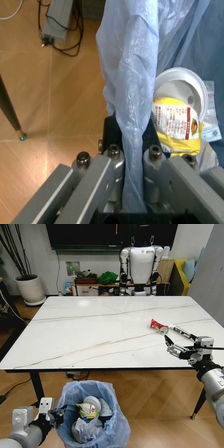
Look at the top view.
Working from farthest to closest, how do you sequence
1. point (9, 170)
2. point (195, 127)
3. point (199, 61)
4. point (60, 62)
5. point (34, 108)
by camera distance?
point (60, 62) > point (34, 108) > point (9, 170) > point (199, 61) > point (195, 127)

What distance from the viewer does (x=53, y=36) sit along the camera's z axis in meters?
0.925

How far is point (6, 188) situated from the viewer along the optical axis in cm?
71.5

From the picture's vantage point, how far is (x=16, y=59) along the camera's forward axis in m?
0.888

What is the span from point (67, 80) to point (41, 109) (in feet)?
0.637

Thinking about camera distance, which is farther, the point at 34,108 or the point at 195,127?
the point at 34,108

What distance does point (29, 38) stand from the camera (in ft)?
3.071

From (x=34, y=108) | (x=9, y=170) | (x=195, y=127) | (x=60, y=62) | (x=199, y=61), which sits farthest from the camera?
(x=60, y=62)

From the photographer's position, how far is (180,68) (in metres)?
0.197

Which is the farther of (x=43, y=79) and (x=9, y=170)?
(x=43, y=79)

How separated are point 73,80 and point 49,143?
11.93 inches

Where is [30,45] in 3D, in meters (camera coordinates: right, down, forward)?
(-0.493, -0.299, 0.925)

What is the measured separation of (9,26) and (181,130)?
1.112m

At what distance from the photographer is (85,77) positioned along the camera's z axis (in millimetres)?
938

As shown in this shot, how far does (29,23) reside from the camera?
0.963 meters

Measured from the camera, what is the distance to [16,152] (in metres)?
0.761

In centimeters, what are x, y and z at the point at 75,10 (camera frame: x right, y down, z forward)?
(-24.9, -52.1, 104.9)

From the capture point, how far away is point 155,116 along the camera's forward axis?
18.7 centimetres

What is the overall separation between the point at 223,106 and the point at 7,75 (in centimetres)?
98.9

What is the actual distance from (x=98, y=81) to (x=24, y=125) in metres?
0.446

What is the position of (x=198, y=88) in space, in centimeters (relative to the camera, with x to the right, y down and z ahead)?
(11.4, -2.3, 19.7)

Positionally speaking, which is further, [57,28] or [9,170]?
[57,28]

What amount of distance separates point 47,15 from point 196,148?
1.028m
